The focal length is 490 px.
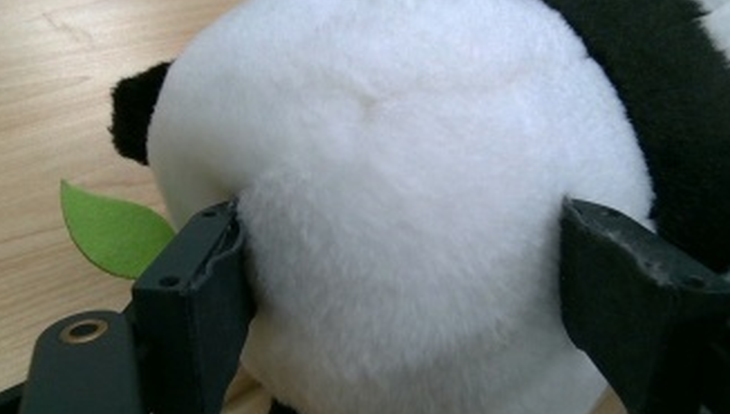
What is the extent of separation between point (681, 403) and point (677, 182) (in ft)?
0.186

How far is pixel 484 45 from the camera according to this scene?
0.092 m

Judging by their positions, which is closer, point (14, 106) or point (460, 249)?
point (460, 249)

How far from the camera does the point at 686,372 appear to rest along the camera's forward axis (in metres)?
0.064

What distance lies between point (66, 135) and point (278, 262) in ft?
0.497

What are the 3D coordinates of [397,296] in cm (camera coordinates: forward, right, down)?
(9.1, 0.6, 1.7)

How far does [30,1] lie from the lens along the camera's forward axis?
23.4 cm

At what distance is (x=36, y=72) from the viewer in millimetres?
208

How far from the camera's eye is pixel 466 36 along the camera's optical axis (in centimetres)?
9.4

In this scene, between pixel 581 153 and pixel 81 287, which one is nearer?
pixel 581 153

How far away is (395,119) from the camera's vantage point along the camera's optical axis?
9.0cm

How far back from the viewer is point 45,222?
16.7 centimetres

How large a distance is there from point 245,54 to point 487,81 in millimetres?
46

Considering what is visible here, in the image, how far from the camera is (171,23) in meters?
0.251

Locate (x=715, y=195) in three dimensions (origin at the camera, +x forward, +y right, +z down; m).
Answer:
(0.112, 0.080, -0.002)

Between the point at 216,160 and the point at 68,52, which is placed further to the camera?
the point at 68,52

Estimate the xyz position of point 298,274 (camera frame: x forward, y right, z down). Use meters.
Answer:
(0.086, -0.012, 0.012)

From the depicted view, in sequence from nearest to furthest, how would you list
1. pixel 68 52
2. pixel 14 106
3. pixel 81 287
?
pixel 81 287, pixel 14 106, pixel 68 52

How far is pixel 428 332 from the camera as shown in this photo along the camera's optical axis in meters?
0.092

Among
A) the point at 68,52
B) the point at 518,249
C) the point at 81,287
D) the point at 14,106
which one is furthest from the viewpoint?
the point at 68,52

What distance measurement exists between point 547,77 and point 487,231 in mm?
33

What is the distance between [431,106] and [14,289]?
0.144 m

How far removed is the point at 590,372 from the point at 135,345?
0.276 ft
